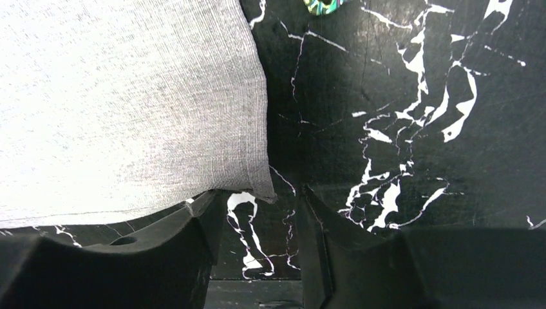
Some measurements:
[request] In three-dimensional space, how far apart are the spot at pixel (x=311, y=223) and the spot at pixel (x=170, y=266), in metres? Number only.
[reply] 0.044
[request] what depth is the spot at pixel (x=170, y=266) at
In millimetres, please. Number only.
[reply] 66
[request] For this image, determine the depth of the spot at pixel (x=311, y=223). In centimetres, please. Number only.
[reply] 9.0
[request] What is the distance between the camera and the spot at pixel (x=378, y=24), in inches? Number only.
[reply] 4.1
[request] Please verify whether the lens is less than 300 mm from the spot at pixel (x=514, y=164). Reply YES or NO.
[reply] YES
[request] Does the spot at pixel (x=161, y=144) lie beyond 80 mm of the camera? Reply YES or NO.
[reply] YES
